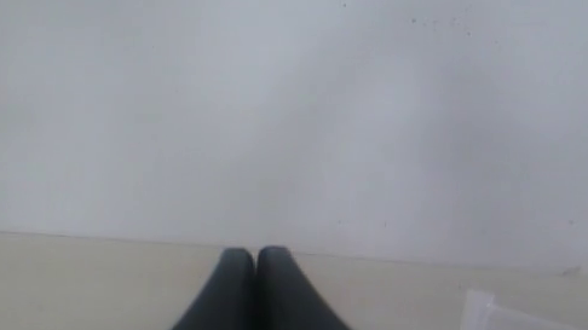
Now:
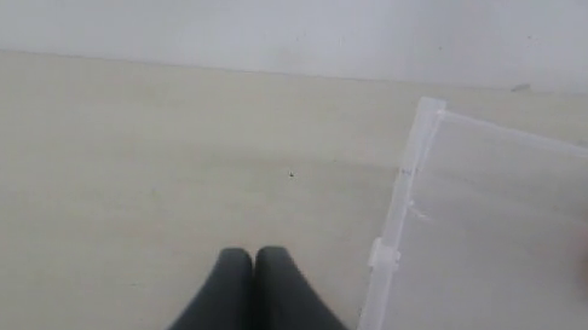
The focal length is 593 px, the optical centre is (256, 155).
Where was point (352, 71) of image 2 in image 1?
[395, 255]
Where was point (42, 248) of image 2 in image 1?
out of view
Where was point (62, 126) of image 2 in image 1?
[117, 316]
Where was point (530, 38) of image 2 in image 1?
[569, 223]
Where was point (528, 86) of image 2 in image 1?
[574, 269]
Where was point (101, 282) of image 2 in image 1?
out of view
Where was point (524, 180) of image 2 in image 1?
out of view
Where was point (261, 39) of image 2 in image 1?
[306, 225]
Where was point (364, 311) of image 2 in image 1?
out of view
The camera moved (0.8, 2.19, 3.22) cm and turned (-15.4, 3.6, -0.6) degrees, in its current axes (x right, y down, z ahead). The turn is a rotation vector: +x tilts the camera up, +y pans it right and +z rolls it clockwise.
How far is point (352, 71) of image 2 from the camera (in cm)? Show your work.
In image 1: (395, 255)
Lens distortion: small
With the camera's turn undone = (395, 255) rotated by (15.4, -3.6, 0.6) degrees = (355, 95)
Disparity in y = 95 - 71 = 24 px
Pixels from centre = 95 - 155 = -60 px
Depth = (focal length * move down - pixels from centre * move ahead) / disparity = (593 * 2.19 - (-60) * 3.22) / 24 = (1298.67 - (-193.2)) / 24 = 1491.87 / 24 = 62.2 cm
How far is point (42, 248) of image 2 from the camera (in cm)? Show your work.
In image 1: out of view, so can't triangulate
Depth ≈ 38.6 cm
